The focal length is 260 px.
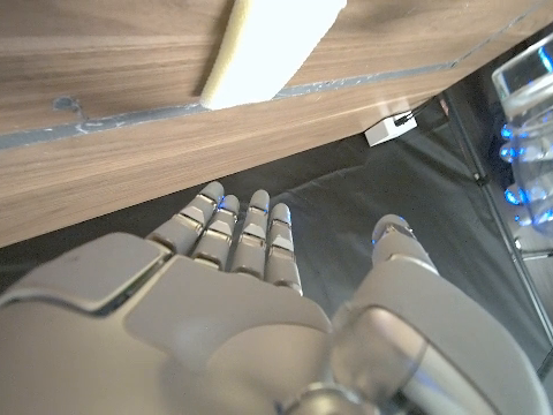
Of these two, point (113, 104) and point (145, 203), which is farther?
point (145, 203)

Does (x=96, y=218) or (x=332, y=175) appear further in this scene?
(x=332, y=175)

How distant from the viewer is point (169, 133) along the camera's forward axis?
25.5cm

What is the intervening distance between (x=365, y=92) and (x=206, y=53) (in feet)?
0.999

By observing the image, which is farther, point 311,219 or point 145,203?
point 311,219

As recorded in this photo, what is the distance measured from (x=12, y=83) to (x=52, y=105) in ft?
0.081

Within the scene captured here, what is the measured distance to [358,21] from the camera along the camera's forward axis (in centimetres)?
22.0

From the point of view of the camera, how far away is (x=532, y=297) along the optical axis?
0.832 metres

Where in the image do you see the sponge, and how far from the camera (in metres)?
(270, 52), 0.181 metres

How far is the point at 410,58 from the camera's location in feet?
1.152

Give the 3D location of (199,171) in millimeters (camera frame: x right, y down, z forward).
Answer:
(-123, -53, 409)

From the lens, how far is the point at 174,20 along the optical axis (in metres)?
0.141

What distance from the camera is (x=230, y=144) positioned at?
358 mm

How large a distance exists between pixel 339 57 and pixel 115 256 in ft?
0.879

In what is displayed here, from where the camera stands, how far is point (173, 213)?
0.440 metres

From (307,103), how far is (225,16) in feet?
0.647

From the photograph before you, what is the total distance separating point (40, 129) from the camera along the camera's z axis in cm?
17.2

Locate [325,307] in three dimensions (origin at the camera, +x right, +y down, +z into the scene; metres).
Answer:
(0.101, 0.191, 0.527)
